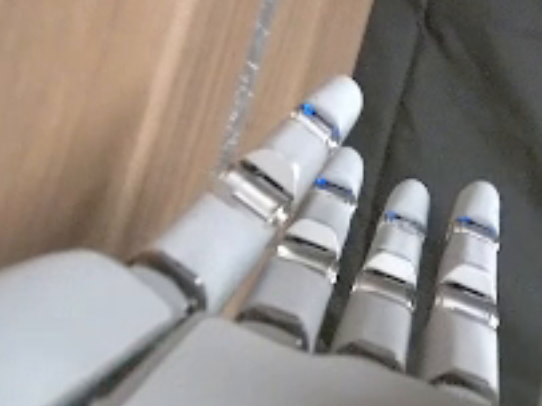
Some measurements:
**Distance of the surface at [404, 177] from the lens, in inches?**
21.0

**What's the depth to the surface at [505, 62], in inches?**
21.2

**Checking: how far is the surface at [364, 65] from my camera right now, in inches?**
21.9

